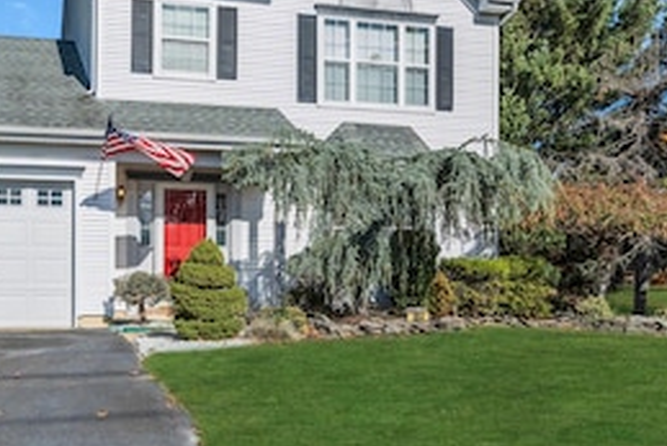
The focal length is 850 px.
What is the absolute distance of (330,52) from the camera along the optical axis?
18301 mm

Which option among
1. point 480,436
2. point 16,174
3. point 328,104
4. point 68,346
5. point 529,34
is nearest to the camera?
point 480,436

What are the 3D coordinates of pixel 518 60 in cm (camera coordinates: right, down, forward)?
(489, -438, 2477)

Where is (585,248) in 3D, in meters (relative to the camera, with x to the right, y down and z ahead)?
(5.97, 0.69, 21.95)

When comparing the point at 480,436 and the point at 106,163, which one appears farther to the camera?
the point at 106,163

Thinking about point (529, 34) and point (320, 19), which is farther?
point (529, 34)

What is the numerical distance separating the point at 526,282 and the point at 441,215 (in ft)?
6.44

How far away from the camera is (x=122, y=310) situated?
15.5m

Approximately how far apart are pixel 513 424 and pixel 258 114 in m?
10.4

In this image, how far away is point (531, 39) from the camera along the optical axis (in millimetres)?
25541

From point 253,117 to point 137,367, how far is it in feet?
24.5

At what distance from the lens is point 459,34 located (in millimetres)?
19297

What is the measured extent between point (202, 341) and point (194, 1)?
767cm

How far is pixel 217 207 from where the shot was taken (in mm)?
16593

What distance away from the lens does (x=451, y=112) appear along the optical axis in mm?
19009

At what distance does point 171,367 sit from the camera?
35.1 ft

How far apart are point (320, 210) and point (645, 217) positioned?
26.1 feet

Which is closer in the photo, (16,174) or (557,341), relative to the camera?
(557,341)

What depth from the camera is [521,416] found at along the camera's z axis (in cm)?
846

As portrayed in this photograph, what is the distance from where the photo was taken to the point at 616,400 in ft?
29.5

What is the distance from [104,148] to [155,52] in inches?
112

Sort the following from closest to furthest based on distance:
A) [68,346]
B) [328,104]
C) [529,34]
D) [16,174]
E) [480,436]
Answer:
1. [480,436]
2. [68,346]
3. [16,174]
4. [328,104]
5. [529,34]

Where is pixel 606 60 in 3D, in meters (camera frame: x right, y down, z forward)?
(7.43, -4.47, 25.77)
